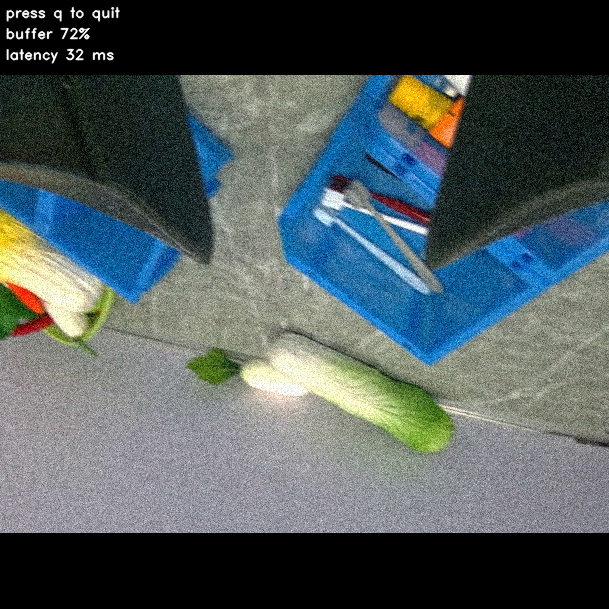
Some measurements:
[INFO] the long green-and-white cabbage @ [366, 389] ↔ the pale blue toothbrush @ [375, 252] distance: 8 inches
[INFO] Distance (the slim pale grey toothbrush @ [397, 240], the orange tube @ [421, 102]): 6 inches
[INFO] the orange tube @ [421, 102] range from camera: 14 inches
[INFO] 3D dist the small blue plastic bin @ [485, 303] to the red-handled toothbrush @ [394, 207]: 6 inches
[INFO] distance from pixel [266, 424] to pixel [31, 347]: 20 inches
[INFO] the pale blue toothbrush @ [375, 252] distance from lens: 19 inches
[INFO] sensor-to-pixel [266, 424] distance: 24 inches
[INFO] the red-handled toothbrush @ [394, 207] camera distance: 17 inches
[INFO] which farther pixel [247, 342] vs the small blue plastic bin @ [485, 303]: pixel [247, 342]
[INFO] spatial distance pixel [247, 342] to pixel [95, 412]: 11 inches
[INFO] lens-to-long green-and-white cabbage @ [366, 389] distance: 22 inches
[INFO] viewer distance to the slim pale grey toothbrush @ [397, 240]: 18 inches
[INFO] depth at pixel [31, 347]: 29 inches
